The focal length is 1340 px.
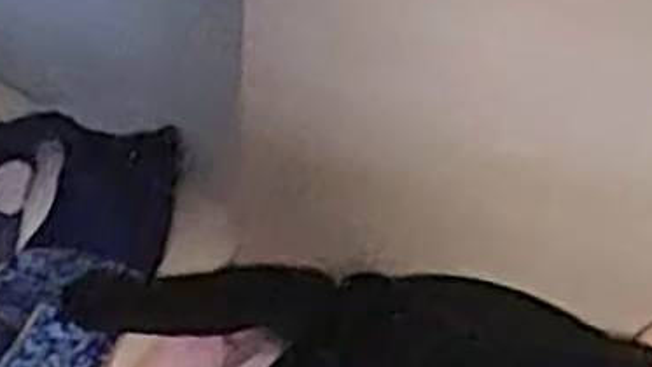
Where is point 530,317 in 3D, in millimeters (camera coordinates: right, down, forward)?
(79, 52, 537)

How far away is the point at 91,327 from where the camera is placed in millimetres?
617

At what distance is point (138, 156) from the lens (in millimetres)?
684

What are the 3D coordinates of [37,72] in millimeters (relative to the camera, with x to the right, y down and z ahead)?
(-159, -62, 734)

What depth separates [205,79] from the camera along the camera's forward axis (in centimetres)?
69.6

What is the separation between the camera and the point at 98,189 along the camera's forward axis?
67.0cm

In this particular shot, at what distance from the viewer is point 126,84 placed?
28.36 inches

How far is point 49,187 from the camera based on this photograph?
0.668 metres

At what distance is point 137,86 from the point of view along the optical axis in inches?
28.32

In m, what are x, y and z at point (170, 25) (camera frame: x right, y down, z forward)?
(-0.079, -0.080, 0.682)

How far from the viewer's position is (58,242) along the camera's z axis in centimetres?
65.8

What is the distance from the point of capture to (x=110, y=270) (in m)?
0.647
